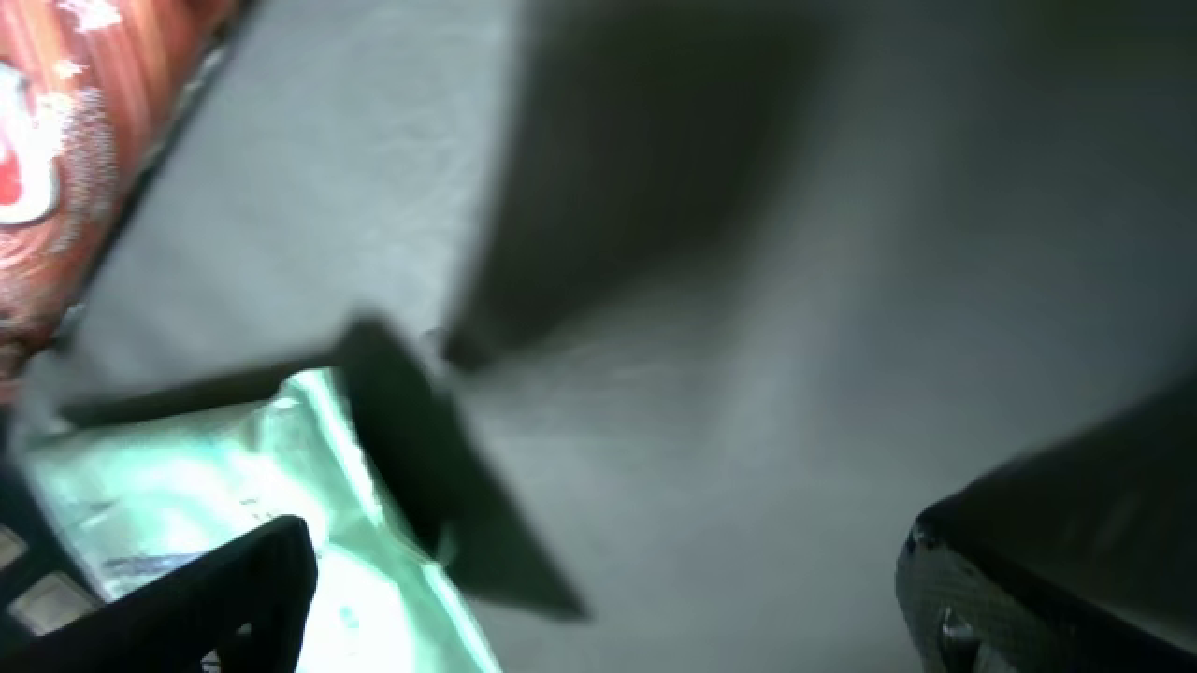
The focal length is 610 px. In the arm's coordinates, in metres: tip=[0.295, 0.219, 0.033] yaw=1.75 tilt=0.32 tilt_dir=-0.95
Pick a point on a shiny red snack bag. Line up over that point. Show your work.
Shiny red snack bag: at (101, 57)
Going straight down, the gripper lands at: (621, 487)
Error right in the picture ≈ -0.062 m
Error up in the picture ≈ 0.068 m
Picture right, in the arm's axes = (cos(yaw), sin(yaw)) = (cos(1.75), sin(1.75)) = (-0.178, 0.984)
Picture up, in the arm's axes = (-sin(yaw), cos(yaw)) = (-0.984, -0.178)
Move = error right × picture right + error up × picture up = -0.062 × (-0.178, 0.984) + 0.068 × (-0.984, -0.178) = (-0.056, -0.073) m
Target = tip + move = (0.295, 0.219) + (-0.056, -0.073) = (0.239, 0.146) m
Length of the move = √((-0.056)² + (-0.073)²) = 0.092 m
Already lined up (within 0.02 m)? 0.092 ≥ 0.02, so no
